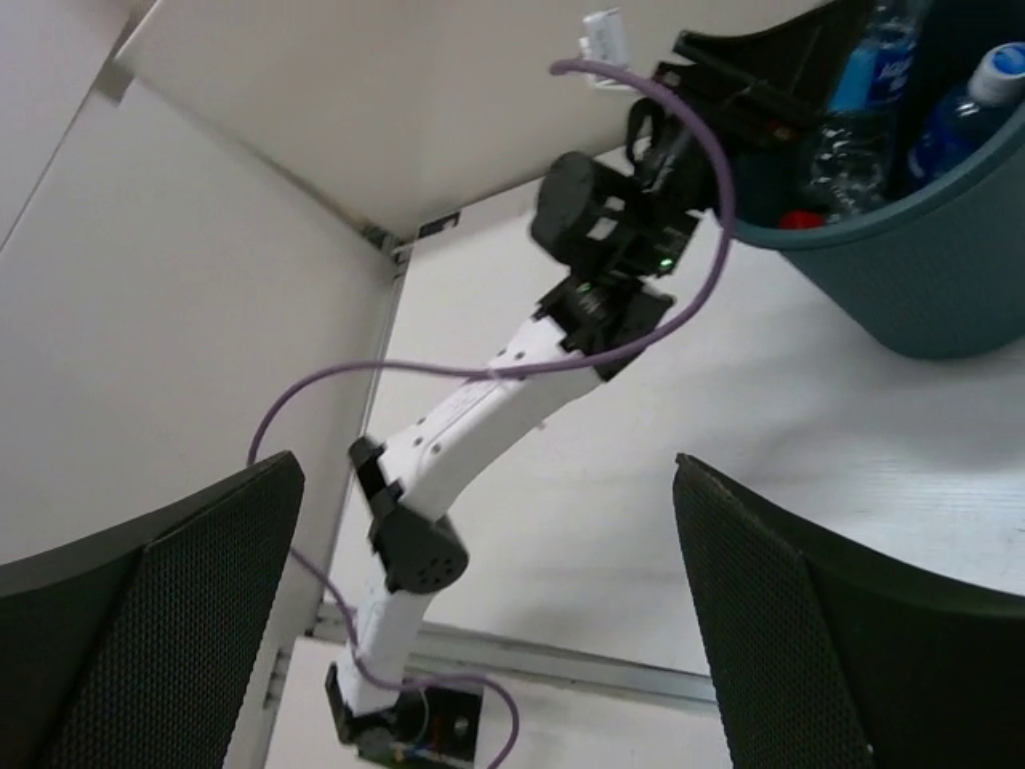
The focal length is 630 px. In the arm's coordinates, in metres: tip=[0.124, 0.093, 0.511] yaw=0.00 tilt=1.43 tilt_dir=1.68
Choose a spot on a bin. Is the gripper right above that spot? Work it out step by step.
Bin: at (926, 271)
Where the gripper would land: (902, 654)
Gap right in the image ~ 0.103 m
Gap up in the image ~ 0.221 m
Image right, in the arm's axes = (cos(yaw), sin(yaw)) = (cos(0.00), sin(0.00)) = (1.000, 0.000)
Image up, in the arm's axes = (-sin(yaw), cos(yaw)) = (0.000, 1.000)
Move = gap right * image right + gap up * image up = 0.103 * (1.000, 0.000) + 0.221 * (0.000, 1.000) = (0.103, 0.221) m
Goal = tip + move = (0.124, 0.093) + (0.103, 0.221) = (0.227, 0.314) m
Distance to move = sqrt(0.103**2 + 0.221**2) = 0.244 m
Lined up (within 0.02 m)? 0.244 >= 0.02, so no
